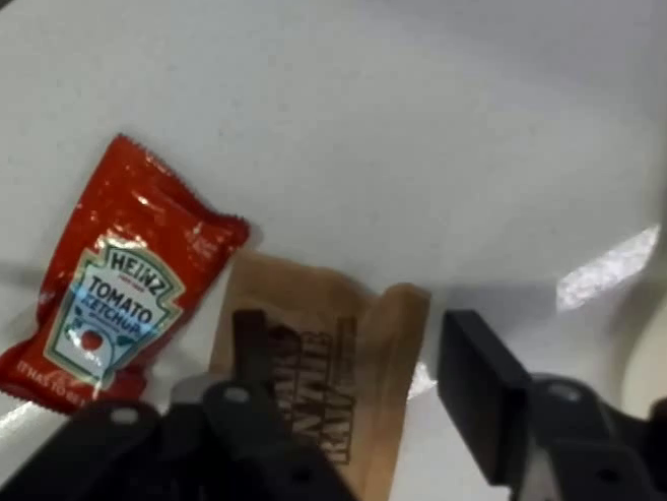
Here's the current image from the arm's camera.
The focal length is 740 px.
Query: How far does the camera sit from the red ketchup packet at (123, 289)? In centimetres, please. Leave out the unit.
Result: 17.7
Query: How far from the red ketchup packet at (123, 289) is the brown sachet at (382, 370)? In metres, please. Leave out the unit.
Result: 0.066
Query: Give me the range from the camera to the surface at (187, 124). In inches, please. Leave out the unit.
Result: 7.0
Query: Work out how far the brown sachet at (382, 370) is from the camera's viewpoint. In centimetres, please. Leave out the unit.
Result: 18.6
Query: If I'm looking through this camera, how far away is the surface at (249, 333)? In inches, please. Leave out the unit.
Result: 5.9
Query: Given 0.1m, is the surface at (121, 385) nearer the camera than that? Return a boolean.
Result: false
